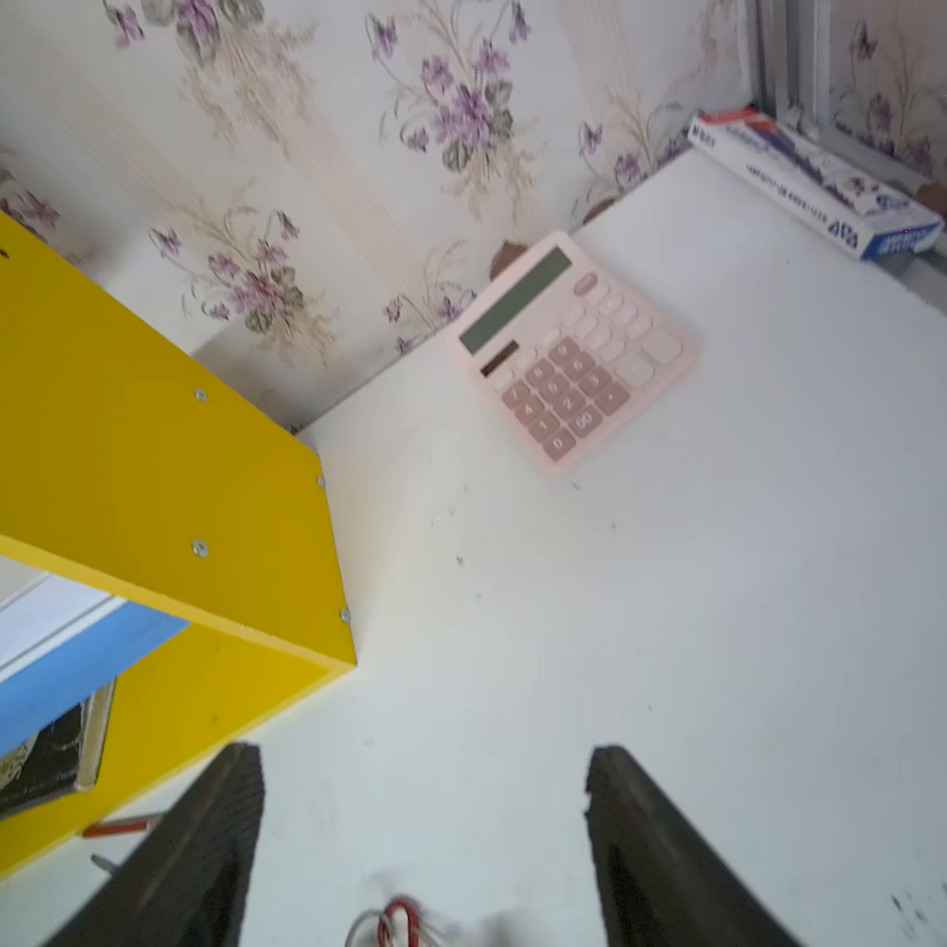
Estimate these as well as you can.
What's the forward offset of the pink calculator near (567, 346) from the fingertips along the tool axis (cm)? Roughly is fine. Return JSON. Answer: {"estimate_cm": 31}
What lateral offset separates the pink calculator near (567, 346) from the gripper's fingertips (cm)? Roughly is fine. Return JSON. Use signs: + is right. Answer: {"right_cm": 11}
